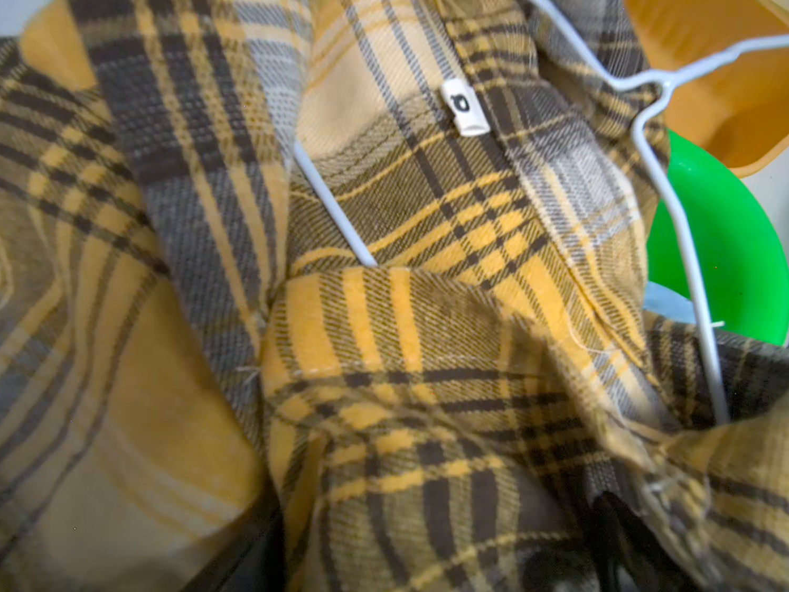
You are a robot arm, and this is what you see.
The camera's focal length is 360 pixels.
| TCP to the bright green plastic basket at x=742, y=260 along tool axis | 12cm |
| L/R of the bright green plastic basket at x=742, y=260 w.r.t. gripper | right |
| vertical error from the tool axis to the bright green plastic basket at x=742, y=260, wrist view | 2cm up |
